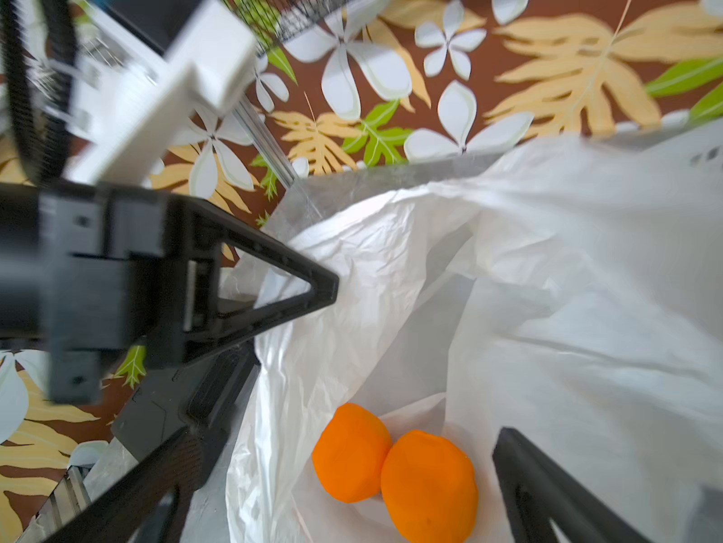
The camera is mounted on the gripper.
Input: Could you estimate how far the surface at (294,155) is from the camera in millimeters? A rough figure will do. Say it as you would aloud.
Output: Seven hundred eighty-six millimetres
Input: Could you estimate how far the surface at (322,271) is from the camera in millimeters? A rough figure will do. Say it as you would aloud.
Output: One hundred fifty-eight millimetres
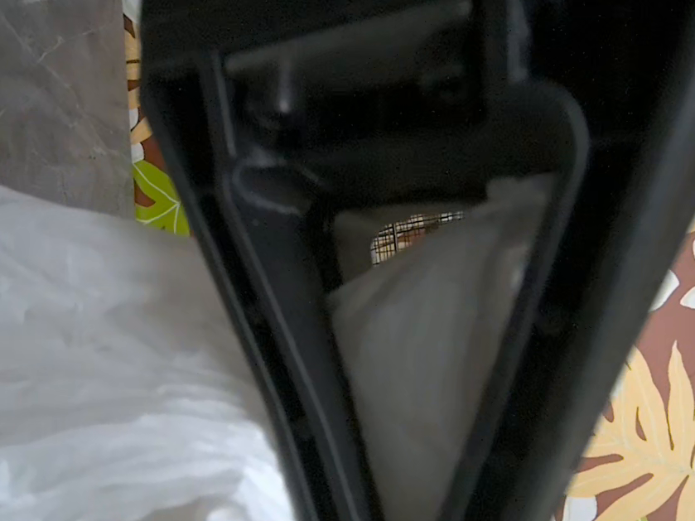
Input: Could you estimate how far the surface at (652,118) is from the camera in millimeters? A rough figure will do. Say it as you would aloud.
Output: Forty-six millimetres
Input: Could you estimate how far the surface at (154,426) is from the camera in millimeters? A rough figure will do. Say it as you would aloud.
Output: Seventy-three millimetres
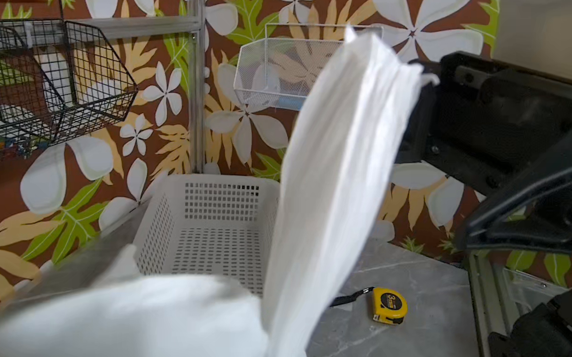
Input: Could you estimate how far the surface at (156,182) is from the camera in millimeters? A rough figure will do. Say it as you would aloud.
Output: Eight hundred eleven millimetres
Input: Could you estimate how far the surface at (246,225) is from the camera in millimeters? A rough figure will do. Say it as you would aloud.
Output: Seven hundred eighteen millimetres
